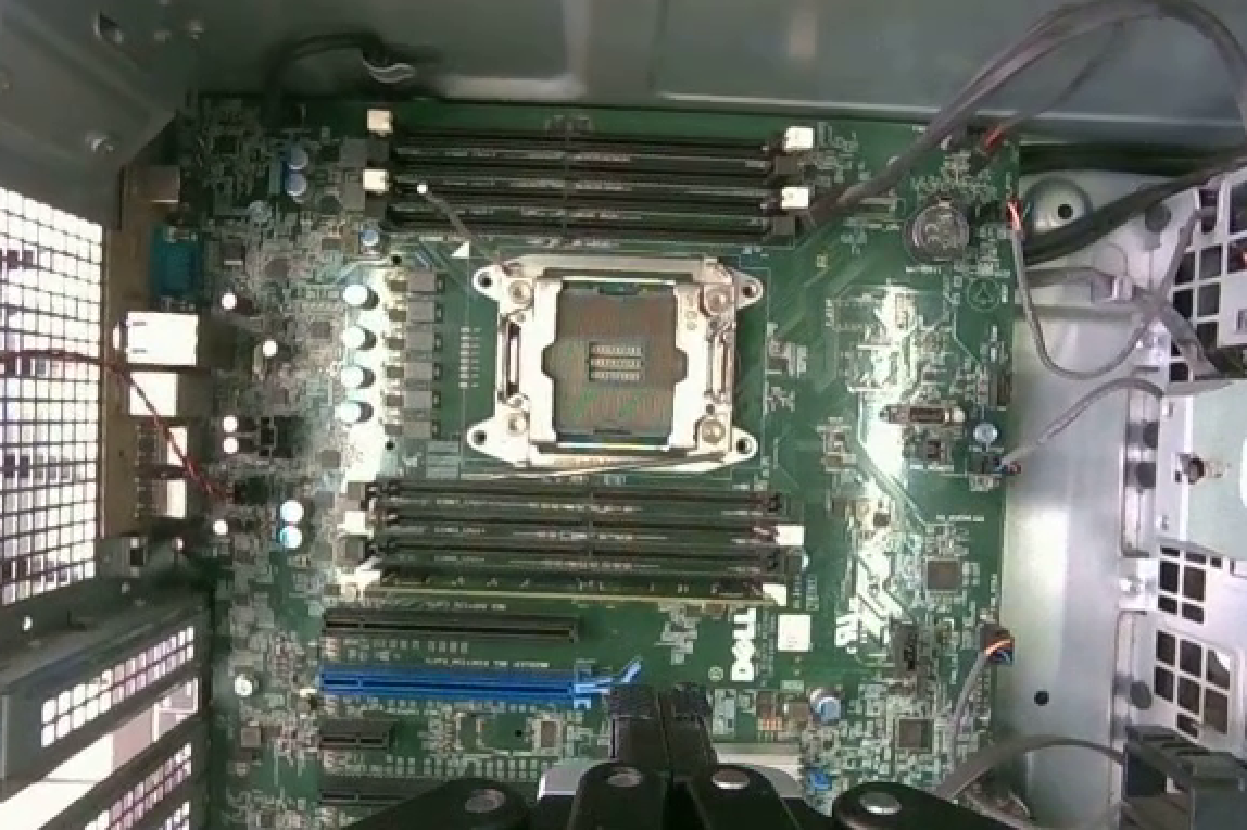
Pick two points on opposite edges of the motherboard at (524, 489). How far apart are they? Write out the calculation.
True size ≈ 27.8 cm
Endpoints: (224, 486), (1002, 495)
Size in pixels = √((1002 − 224)² + (495 − 486)²) = 778 px
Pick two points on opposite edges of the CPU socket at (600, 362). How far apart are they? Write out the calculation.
True size ≈ 8.5 cm
Endpoints: (498, 360), (734, 366)
Size in pixels = √((734 − 498)² + (366 − 360)²) = 236 px
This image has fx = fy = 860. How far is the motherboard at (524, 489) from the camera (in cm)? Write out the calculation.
Depth = focal length × true size ÷ size in pixels = 860 × 27.8 ÷ 778 = 30.7 cm
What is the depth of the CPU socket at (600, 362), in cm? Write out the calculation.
Depth = focal length × true size ÷ size in pixels = 860 × 8.5 ÷ 236 = 31.0 cm
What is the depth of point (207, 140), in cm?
30.8
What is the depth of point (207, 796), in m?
0.312
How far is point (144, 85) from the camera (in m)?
0.242
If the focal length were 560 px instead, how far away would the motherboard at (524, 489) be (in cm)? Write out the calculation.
Depth = focal length × true size ÷ size in pixels = 560 × 27.8 ÷ 778 = 20.0 cm
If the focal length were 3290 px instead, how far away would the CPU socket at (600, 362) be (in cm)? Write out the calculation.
Depth = focal length × true size ÷ size in pixels = 3290 × 8.5 ÷ 236 = 118.5 cm
